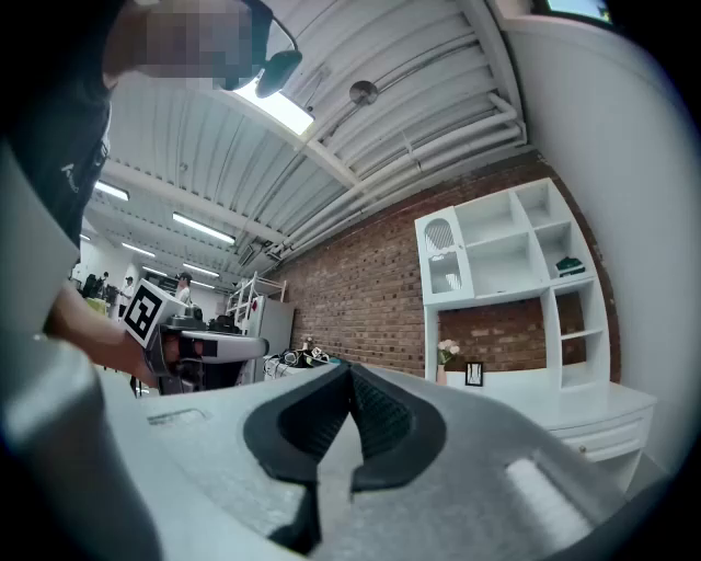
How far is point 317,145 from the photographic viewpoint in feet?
4.96

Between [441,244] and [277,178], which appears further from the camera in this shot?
[277,178]

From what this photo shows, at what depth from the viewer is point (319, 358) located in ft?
4.42

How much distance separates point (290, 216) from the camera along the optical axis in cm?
277.1

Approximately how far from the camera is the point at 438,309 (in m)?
1.12

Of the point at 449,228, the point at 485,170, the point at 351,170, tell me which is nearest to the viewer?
the point at 449,228

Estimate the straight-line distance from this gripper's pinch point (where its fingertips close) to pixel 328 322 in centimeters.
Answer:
206.9

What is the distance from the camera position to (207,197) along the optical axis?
2199 millimetres

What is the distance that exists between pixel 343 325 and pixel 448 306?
3.972ft

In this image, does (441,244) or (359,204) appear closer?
(441,244)

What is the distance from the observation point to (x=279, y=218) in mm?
2825

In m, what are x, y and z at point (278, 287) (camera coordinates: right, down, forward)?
(-1.435, 0.155, 3.090)

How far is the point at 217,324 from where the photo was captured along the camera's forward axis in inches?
87.02

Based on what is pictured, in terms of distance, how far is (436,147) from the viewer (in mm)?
1134

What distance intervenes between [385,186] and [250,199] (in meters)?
2.21

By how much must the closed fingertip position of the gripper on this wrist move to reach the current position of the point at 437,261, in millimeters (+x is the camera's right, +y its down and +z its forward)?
(578, -176, 921)

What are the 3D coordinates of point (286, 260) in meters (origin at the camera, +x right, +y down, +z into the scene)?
(-1.532, -0.457, 3.707)

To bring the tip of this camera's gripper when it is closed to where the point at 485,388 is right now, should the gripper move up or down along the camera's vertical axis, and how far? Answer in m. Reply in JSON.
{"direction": "down", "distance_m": 0.620}

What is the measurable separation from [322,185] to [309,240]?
929mm

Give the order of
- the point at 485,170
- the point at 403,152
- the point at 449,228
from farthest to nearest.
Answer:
the point at 403,152 > the point at 485,170 > the point at 449,228

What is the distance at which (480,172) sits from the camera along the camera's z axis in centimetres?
123.3

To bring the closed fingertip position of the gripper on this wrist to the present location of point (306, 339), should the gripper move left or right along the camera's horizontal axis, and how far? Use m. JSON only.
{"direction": "left", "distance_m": 0.627}

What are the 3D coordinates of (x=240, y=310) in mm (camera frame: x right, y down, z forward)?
(-2421, 672, 3172)

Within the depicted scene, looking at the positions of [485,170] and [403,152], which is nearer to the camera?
[485,170]

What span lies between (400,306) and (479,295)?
26.85 inches

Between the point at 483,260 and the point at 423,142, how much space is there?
4.568 feet

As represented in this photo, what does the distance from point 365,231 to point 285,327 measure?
1865 mm
